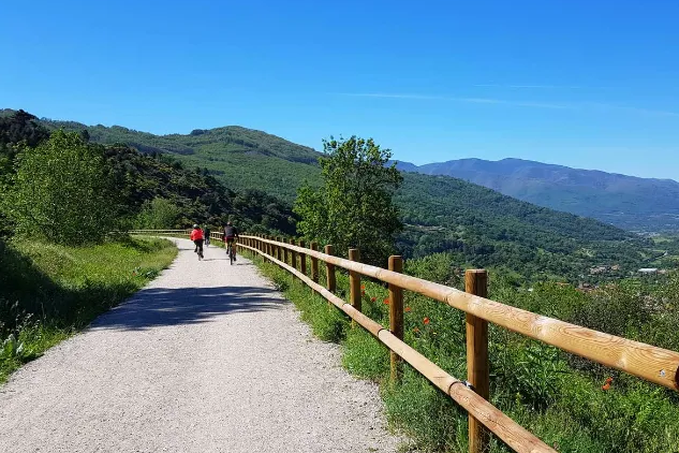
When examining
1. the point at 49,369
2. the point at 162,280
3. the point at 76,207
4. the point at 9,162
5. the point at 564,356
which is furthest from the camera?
the point at 9,162

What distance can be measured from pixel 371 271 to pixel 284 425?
2.12m

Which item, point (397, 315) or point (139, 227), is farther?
point (139, 227)

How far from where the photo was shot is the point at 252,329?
378 inches

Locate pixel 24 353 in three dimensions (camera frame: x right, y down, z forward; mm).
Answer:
(-4077, 1655, 7860)

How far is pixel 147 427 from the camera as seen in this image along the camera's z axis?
5181 millimetres

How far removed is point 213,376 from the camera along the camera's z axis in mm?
6797

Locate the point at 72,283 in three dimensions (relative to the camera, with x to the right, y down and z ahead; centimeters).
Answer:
(-606, 132, 1380)

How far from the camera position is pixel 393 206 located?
43962 mm

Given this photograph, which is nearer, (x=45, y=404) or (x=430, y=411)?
(x=430, y=411)

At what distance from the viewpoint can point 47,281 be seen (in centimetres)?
1278

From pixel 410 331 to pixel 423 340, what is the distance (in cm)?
82

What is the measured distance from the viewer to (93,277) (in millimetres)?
15840

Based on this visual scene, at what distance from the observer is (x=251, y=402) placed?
579 cm

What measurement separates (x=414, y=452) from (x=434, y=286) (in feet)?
4.27

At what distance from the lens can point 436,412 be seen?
458 cm

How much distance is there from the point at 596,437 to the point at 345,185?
40.7 meters

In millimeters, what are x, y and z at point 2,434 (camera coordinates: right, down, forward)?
(-2865, 1774, 5154)

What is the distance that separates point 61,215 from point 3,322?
1034 inches

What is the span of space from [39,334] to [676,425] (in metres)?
8.34

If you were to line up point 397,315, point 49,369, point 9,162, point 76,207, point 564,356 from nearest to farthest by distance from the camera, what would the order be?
1. point 397,315
2. point 49,369
3. point 564,356
4. point 76,207
5. point 9,162

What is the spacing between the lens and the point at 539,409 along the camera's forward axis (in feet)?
15.1

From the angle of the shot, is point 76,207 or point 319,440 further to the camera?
point 76,207
